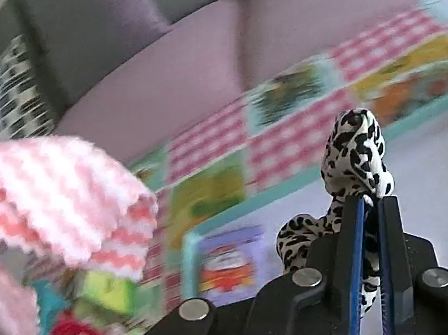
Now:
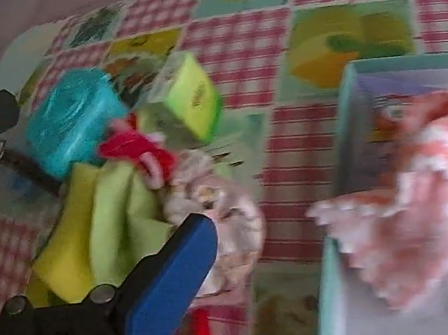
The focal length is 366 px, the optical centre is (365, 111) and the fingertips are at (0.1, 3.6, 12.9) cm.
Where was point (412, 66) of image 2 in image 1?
[241, 213]
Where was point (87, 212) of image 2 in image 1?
out of view
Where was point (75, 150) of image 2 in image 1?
out of view
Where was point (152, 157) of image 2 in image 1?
out of view
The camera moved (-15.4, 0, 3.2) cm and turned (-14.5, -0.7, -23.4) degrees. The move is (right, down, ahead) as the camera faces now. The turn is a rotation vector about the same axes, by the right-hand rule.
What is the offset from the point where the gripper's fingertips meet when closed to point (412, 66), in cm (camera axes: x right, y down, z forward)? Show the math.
In image 1: (241, 213)
Lens distortion: too large to triangulate
Depth by eye ~ 25.7 cm
Right of the camera = (x - centre x) * depth / focal length = (412 - 365) * 25.7 / 366 = 3.3 cm
Down from the camera = (y - centre y) * depth / focal length = (66 - 111) * 25.7 / 366 = -3.2 cm
From the fingertips = (right, down, depth) - fingertips = (3.3, -3.2, 25.7) - (0.1, 3.6, 12.9) = (3.2, -6.8, 12.8) cm
Would the fingertips close on that exact spot? no
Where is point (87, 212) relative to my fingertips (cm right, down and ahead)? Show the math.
In image 1: out of view, so can't triangulate
Depth by eye ~ 17.0 cm
Right of the camera ~ -17.1 cm
Down from the camera ~ 6.2 cm
From the fingertips = (right, down, depth) - fingertips = (-17.1, 6.2, 17.0) - (0.1, 3.6, 12.9) = (-17.2, 2.6, 4.1) cm
Would the fingertips close on that exact spot? no
